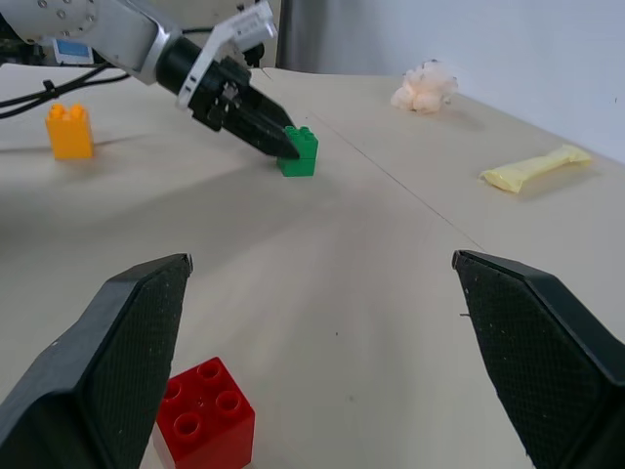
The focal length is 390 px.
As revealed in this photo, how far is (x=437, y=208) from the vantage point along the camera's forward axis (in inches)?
14.53

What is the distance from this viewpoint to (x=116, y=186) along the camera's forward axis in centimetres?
33.0

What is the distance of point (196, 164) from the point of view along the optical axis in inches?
14.95

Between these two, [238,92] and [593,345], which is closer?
[593,345]

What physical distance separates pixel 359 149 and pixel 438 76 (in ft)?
0.815

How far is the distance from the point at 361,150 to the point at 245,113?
17.7 cm

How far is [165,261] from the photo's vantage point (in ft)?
0.300

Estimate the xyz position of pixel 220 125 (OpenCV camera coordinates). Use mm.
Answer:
(-76, -96, 343)

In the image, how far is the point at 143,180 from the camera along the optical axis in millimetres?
343

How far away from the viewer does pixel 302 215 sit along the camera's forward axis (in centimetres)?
32.7

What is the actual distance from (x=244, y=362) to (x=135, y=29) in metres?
0.282

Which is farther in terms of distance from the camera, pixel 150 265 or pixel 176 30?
pixel 176 30

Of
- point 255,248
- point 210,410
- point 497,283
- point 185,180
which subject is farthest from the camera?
point 185,180

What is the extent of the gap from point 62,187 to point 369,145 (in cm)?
33.7

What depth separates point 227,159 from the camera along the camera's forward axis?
397 mm

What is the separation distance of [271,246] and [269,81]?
491 millimetres

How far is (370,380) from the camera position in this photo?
199 mm

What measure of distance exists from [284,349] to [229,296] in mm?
52

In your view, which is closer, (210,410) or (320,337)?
(210,410)

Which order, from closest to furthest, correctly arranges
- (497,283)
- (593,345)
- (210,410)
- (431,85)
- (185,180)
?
(593,345)
(497,283)
(210,410)
(185,180)
(431,85)

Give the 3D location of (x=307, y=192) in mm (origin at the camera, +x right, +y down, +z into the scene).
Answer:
(1, -37, 360)

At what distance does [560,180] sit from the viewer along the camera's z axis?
46.6cm

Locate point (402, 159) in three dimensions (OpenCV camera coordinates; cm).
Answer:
(11.6, -8.7, 45.9)
